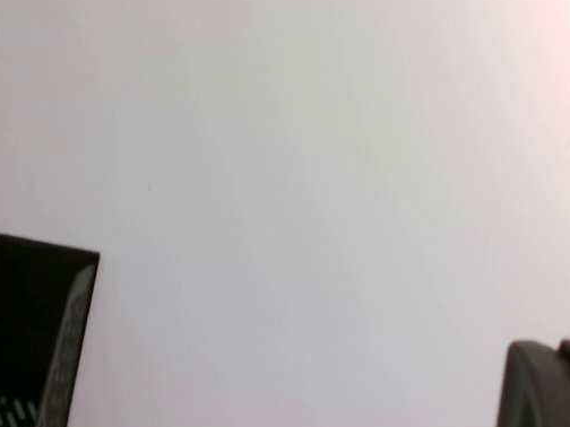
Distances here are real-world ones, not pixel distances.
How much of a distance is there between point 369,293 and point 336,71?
178mm

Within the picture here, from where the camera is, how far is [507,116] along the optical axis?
548 mm

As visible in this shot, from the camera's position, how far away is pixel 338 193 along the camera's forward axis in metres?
0.539

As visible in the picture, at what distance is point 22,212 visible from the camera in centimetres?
52.4

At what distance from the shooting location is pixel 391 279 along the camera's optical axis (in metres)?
0.548

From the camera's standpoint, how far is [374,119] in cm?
53.9

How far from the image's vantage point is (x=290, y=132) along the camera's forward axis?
533 millimetres

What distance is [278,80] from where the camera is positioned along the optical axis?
1.739 ft

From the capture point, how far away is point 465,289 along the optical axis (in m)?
0.554

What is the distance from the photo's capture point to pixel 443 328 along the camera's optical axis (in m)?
0.554

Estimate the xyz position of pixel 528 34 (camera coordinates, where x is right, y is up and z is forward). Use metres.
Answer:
(0.193, 0.142, 0.545)

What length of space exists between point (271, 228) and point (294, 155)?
61 millimetres

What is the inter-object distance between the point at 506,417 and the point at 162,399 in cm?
46.0

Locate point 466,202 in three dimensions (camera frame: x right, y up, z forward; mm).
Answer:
(145, 9, 549)

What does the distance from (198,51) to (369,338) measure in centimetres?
26.3

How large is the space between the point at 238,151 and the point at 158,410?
213 millimetres

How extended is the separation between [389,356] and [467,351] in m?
0.064

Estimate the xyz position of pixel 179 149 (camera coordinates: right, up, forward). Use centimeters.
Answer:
(-8.2, 5.0, 52.9)
